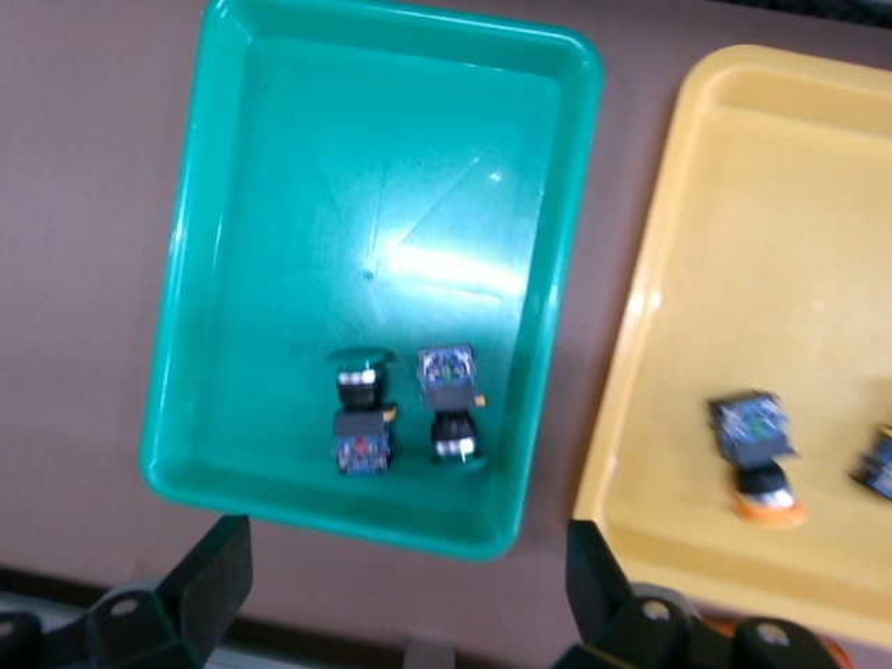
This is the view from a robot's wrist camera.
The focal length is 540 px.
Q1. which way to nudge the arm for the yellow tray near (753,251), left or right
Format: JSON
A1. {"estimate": "right"}

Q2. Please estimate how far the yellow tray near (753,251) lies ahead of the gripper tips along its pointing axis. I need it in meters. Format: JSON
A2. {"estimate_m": 0.192}

